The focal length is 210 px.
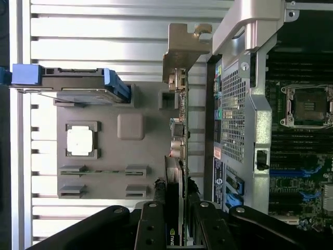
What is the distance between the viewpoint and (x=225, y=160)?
29.3 centimetres

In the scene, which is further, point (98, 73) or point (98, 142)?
point (98, 142)

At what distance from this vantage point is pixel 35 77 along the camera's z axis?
7.99 inches

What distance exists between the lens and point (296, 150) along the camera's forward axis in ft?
1.158

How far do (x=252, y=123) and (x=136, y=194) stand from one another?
0.745 feet

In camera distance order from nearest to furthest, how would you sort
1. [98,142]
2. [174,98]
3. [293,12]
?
[293,12] < [174,98] < [98,142]

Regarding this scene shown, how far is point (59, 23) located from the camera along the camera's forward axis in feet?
1.184

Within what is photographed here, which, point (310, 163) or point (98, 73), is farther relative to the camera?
point (310, 163)

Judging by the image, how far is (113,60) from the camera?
0.363m

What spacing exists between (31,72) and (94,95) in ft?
0.223

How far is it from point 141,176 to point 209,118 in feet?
0.497

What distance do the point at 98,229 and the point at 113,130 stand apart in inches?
11.16

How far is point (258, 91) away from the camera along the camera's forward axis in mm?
214

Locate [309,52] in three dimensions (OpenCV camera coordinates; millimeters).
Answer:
(246, -128, 346)

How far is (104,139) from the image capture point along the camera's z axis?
35.9 cm

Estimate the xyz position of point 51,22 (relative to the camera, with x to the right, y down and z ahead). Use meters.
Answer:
(-0.202, -0.186, 0.361)

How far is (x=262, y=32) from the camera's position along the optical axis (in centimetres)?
20.1

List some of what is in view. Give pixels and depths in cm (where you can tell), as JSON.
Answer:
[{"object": "gpu", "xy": [177, 155]}, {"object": "grey tray", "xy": [104, 155], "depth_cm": 36.0}]
